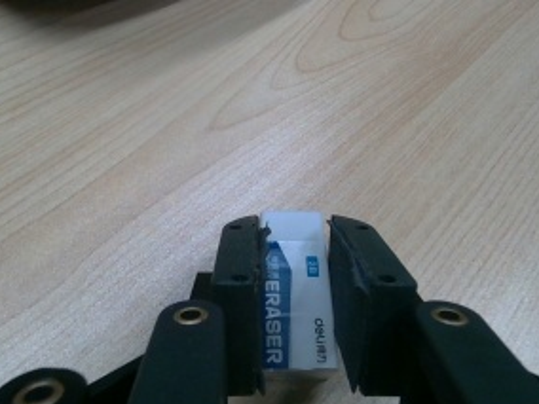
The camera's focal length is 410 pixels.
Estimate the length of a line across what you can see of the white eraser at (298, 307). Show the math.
Physical size ≈ 3.7 cm
Edges: (297, 212), (300, 372)
Size in the image = √((300 − 297)² + (372 − 212)²) = 160 px
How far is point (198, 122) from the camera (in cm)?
14.3
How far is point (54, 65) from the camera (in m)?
0.15
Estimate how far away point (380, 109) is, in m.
0.15
